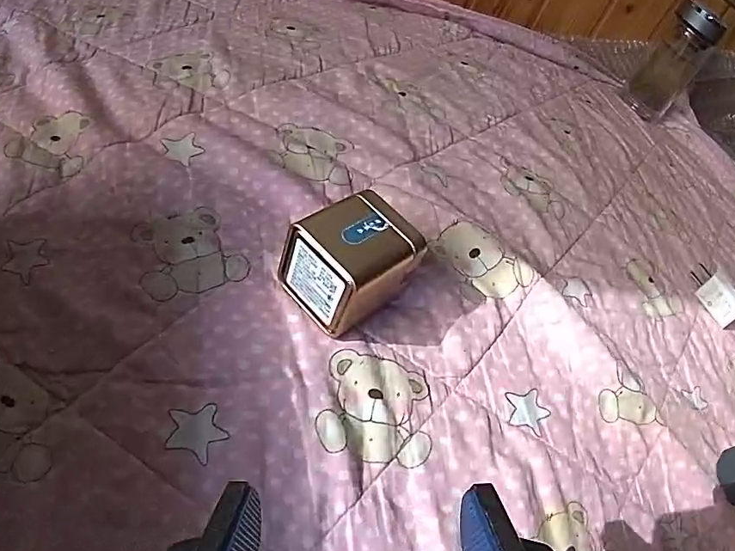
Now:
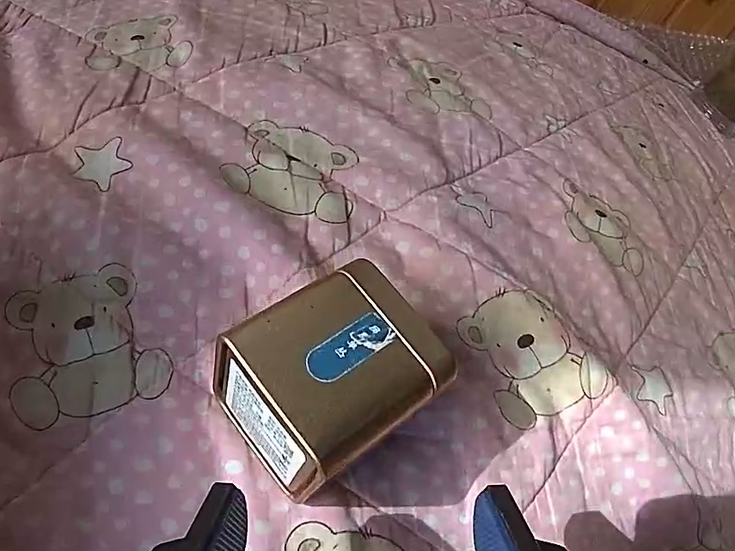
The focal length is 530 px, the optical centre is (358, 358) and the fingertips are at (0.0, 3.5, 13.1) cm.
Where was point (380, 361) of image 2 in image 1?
[383, 238]
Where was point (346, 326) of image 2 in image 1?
[361, 218]
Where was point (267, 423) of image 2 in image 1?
[319, 274]
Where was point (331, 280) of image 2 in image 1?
[349, 198]
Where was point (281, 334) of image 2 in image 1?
[325, 223]
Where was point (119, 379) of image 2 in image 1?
[215, 271]
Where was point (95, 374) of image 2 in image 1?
[199, 268]
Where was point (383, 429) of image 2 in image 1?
[385, 288]
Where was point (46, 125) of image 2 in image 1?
[134, 125]
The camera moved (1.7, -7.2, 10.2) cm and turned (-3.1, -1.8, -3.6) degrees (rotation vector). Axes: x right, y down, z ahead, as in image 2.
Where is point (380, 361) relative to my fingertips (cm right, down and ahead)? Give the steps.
Match in image 1: (383, 238)
Lens distortion: small
With the camera's turn undone = (383, 238) rotated by (3.1, 1.8, 3.6) degrees = (409, 210)
Disparity in y = 210 - 361 = -151 px
Pixels from centre = 210 - 358 = -148 px
Depth = (focal length * move down - pixels from centre * move ahead) / disparity = (530 * (-7.2) - (-148) * 10.2) / (-151) = (-3816 - (-1509.6)) / (-151) = -2306.4 / (-151) = 15.3 cm
Right of the camera = (x - centre x) * depth / focal length = (380 - 358) * 15.3 / 530 = 0.6 cm
Down from the camera = (y - centre y) * depth / focal length = (361 - 358) * 15.3 / 530 = 0.1 cm
From the fingertips = (right, down, depth) - fingertips = (0.6, 0.1, 15.3) - (0.0, 3.5, 13.1) = (0.6, -3.4, 2.2) cm
Between the fingers? no
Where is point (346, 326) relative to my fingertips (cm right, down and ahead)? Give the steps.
Match in image 1: (361, 218)
Lens distortion: small
With the camera's turn undone = (361, 218) rotated by (3.1, 1.8, 3.6) degrees = (388, 188)
Disparity in y = 188 - 326 = -138 px
Pixels from centre = 188 - 358 = -170 px
Depth = (focal length * move down - pixels from centre * move ahead) / disparity = (530 * (-7.2) - (-170) * 10.2) / (-138) = (-3816 - (-1734)) / (-138) = -2082 / (-138) = 15.1 cm
Right of the camera = (x - centre x) * depth / focal length = (346 - 358) * 15.1 / 530 = -0.3 cm
Down from the camera = (y - centre y) * depth / focal length = (326 - 358) * 15.1 / 530 = -0.9 cm
From the fingertips = (right, down, depth) - fingertips = (-0.3, -0.9, 15.1) - (0.0, 3.5, 13.1) = (-0.3, -4.4, 2.0) cm
Between the fingers? no
